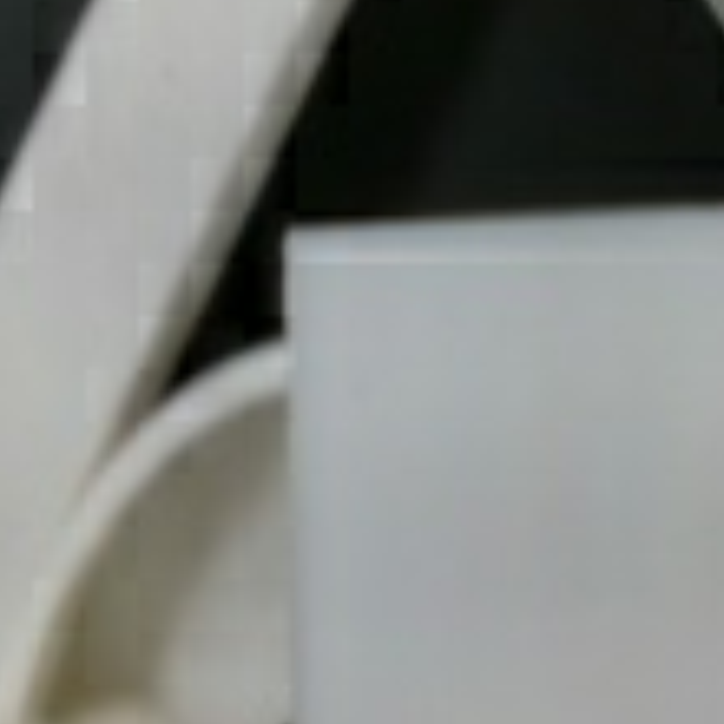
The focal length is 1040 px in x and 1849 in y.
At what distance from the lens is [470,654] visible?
0.266 feet

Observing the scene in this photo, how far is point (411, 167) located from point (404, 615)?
87 millimetres

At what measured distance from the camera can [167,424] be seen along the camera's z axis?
0.140 m

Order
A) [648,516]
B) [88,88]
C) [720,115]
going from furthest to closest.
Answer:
[720,115]
[88,88]
[648,516]

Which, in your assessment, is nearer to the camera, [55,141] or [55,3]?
[55,141]

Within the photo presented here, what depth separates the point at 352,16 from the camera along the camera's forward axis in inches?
6.42

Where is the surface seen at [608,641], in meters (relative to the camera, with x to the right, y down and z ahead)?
(0.019, 0.012, 0.080)

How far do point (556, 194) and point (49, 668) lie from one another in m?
0.083

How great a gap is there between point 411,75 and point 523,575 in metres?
0.090

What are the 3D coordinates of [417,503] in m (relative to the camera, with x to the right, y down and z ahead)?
(0.004, 0.006, 0.081)

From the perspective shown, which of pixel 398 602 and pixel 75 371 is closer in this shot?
pixel 398 602

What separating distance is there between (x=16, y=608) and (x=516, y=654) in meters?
0.080

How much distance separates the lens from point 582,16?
16.2 centimetres

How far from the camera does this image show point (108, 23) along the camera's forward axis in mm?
134

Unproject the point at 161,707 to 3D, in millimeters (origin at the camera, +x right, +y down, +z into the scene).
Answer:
(-30, 29, 162)

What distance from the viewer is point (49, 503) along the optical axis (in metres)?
0.137

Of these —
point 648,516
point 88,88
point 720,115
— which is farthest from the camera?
point 720,115

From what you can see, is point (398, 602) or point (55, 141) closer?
point (398, 602)

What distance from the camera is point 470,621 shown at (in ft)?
0.266

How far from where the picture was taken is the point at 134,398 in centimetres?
14.1

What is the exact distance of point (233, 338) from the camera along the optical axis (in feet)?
0.543

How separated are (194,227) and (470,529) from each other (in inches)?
2.54
